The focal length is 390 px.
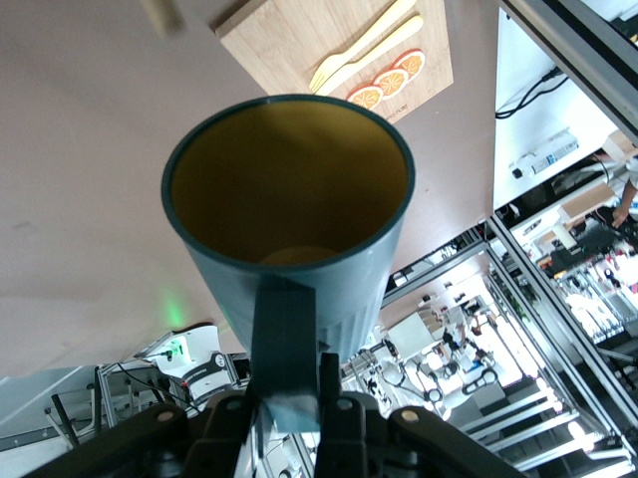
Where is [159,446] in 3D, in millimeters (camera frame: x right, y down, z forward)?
(-44, 55, 103)

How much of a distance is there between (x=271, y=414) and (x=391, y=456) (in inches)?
1.54

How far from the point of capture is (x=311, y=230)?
0.195 m

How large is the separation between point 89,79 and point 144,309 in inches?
24.26

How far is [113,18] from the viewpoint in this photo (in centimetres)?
34.2

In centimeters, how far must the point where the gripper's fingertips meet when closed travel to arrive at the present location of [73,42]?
37.0

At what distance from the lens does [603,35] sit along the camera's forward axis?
0.381 meters

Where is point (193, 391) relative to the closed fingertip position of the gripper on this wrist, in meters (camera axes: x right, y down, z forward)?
(-0.352, 0.358, 0.921)

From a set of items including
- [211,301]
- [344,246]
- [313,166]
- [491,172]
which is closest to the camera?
[313,166]

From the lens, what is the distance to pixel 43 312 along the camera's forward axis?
70.1 cm

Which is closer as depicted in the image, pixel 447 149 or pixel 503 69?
pixel 503 69

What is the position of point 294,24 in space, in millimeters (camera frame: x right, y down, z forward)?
(-29, -233, 409)

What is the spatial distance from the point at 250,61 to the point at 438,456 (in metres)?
0.430

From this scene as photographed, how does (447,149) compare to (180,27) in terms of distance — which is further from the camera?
(447,149)

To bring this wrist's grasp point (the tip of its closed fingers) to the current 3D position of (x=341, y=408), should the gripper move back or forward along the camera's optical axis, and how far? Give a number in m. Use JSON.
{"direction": "back", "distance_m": 0.049}

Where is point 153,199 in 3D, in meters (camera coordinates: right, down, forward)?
(-0.252, -0.065, 0.573)

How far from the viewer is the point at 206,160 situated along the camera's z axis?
0.477ft

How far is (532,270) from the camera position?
1574 mm

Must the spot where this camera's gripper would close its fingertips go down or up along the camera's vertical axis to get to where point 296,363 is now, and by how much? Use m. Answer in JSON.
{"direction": "up", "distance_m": 0.029}

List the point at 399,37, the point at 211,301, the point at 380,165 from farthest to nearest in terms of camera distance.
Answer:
1. the point at 211,301
2. the point at 399,37
3. the point at 380,165

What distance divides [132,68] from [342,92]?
26.7cm

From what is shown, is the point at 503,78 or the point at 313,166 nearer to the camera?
the point at 313,166

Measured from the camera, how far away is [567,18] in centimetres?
39.4

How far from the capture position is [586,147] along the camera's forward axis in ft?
4.299

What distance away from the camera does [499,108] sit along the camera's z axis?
811mm

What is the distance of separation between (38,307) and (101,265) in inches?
5.79

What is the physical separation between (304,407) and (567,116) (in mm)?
1177
